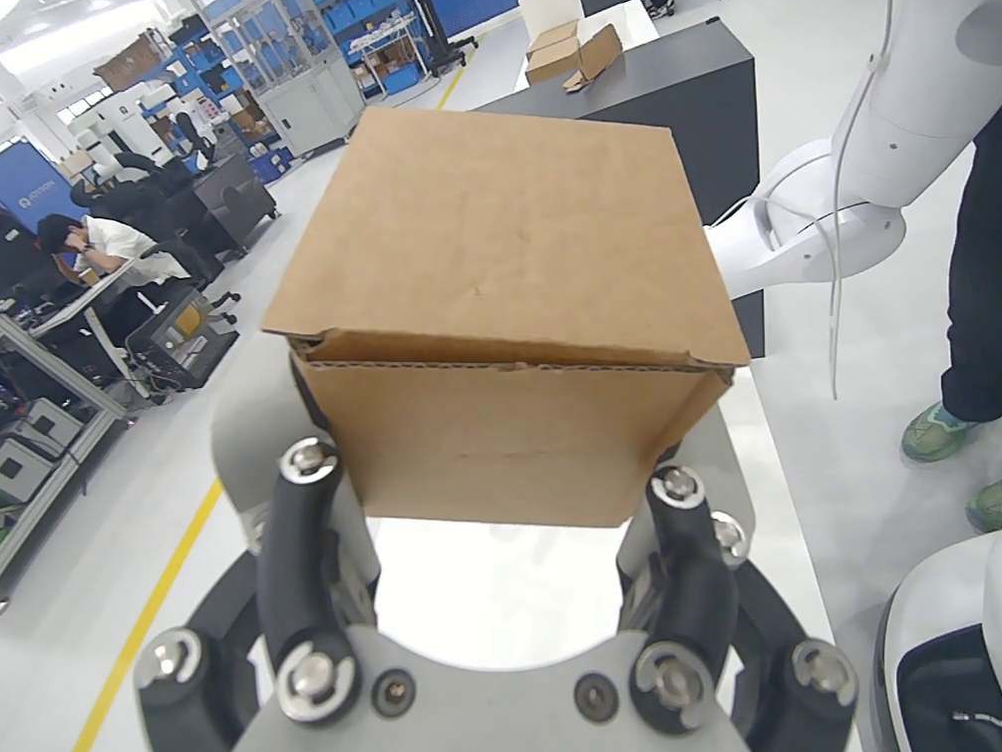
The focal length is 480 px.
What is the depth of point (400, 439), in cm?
10.0
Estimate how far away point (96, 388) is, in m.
2.77
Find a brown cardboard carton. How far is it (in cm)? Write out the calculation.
Position in the image: (506, 317)
Opposite edges: (270, 305), (739, 331)
Span in the image = √((739 - 270)² + (331 - 305)²) = 470 px
Real span ≈ 8.2 cm
Depth = focal length × real span / span in the image = 480 × 8.2 / 470 = 8.4 cm
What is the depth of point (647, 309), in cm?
8.5
